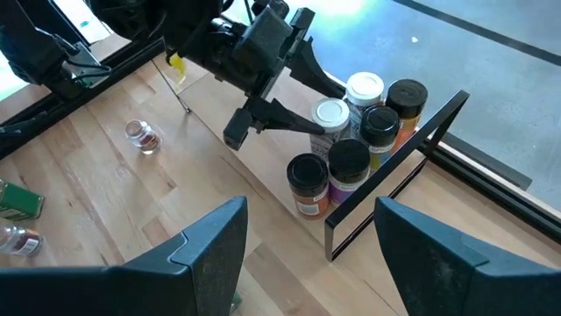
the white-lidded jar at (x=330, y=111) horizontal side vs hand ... right
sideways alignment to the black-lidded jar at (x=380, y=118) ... right by 9.7 cm
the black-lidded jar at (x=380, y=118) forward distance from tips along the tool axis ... 22.5 cm
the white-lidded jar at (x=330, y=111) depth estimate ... 33.6 cm
